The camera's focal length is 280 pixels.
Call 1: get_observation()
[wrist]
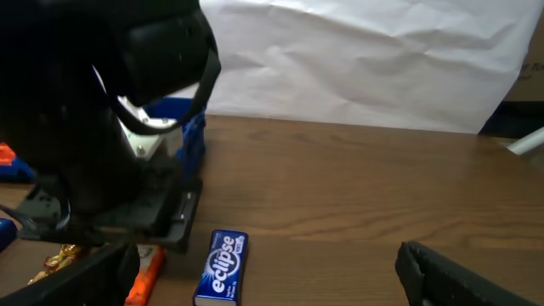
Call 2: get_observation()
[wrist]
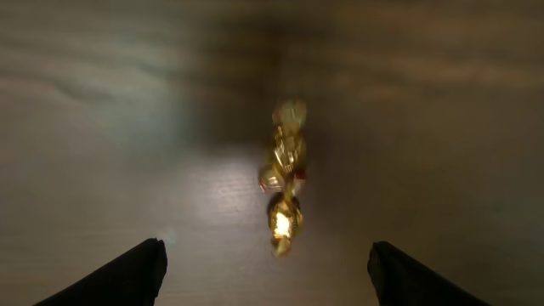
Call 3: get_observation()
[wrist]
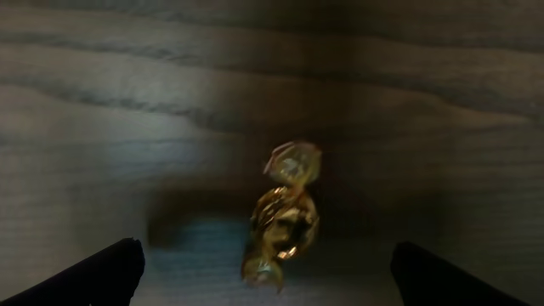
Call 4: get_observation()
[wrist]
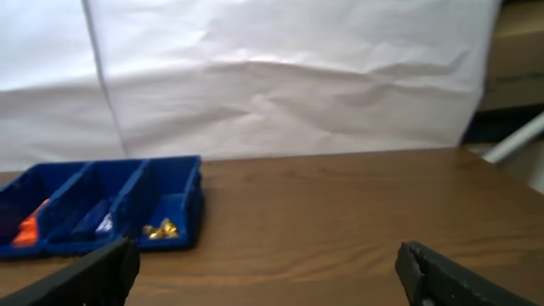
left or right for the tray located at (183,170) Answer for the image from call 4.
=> Left
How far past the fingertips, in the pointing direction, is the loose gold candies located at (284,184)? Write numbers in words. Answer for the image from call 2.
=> Seventy-three millimetres
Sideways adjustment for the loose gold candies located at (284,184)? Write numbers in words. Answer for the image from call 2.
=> Right eight millimetres
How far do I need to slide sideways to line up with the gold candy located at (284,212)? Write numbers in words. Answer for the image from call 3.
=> Right five millimetres
